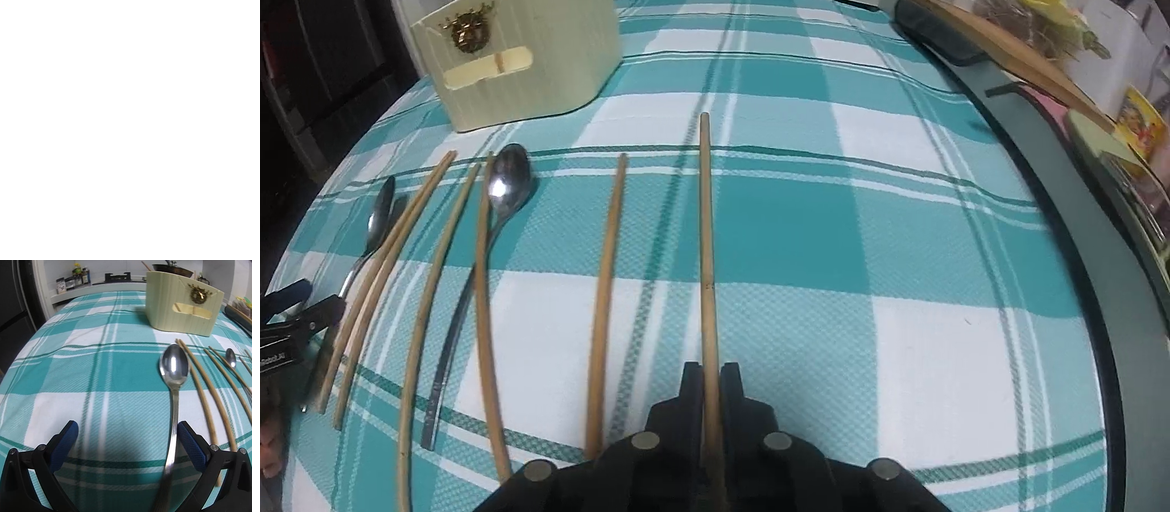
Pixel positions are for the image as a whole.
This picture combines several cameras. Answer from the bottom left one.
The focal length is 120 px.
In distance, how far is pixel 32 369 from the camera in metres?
0.165

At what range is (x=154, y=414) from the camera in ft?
0.387

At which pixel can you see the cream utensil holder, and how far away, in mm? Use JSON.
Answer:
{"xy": [182, 310], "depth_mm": 177}

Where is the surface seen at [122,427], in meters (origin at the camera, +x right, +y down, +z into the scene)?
(-0.003, 0.040, 0.111)

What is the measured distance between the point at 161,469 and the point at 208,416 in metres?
0.078

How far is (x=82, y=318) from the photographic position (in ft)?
0.915

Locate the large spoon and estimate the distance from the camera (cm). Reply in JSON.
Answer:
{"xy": [174, 368], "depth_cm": 14.0}

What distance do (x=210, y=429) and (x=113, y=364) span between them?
147mm

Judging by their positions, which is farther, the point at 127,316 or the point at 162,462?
the point at 127,316

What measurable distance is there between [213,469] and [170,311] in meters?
0.236

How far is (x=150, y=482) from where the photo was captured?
0.078m

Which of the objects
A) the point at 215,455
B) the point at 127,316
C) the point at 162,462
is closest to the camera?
the point at 215,455

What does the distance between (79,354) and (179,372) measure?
0.149 metres

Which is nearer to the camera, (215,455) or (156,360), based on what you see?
(215,455)

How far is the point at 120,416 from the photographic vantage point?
11.8 centimetres

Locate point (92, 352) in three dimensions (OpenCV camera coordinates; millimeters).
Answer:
(-53, -54, 180)

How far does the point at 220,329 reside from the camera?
0.264 m

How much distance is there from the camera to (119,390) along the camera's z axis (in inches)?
5.36

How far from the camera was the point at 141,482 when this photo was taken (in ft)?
0.257
